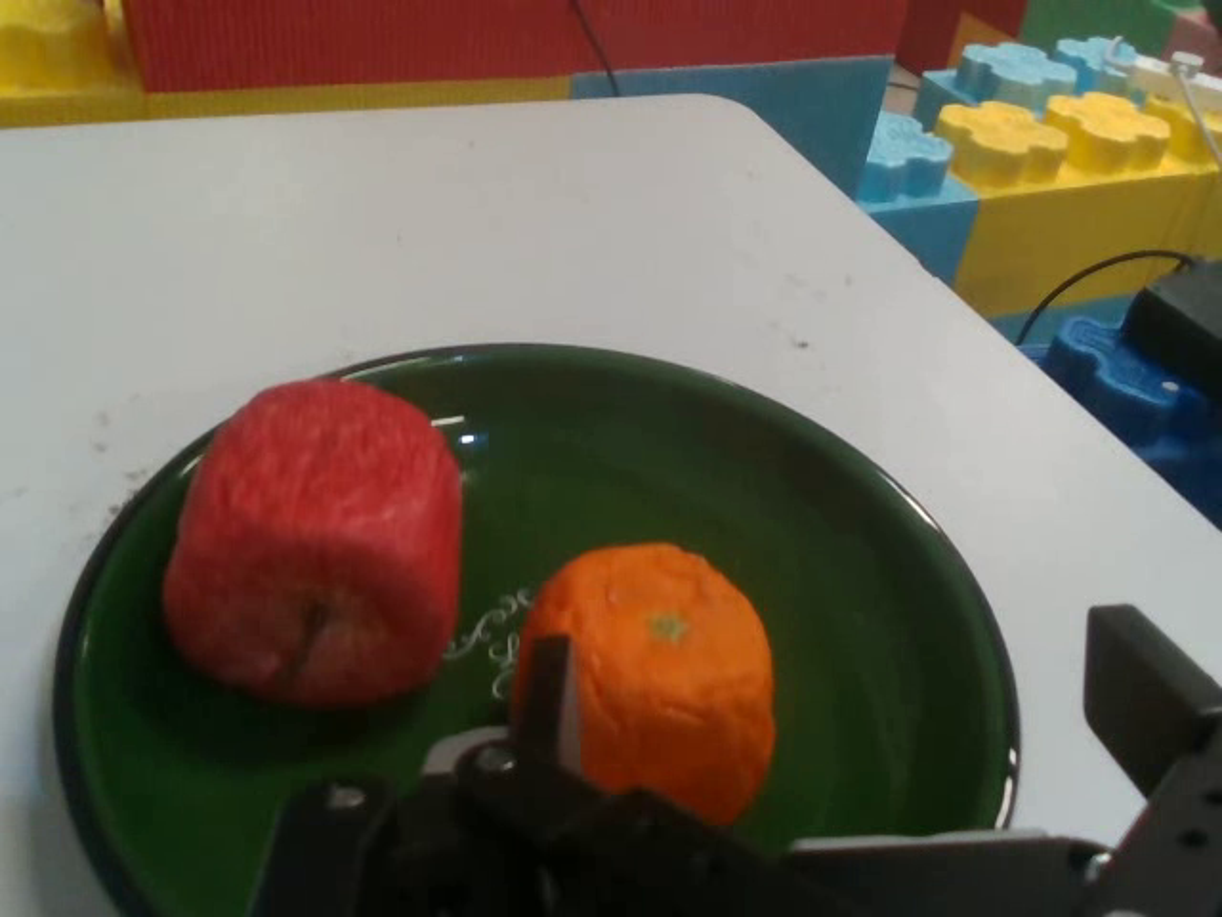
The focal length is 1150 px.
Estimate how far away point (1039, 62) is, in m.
1.355
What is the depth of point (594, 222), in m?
0.499
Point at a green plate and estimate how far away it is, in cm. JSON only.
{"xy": [583, 447], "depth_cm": 35.8}
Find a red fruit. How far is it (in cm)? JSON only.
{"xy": [312, 587], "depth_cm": 25.2}
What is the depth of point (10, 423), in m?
0.352
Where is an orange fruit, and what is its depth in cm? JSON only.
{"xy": [673, 650], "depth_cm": 24.6}
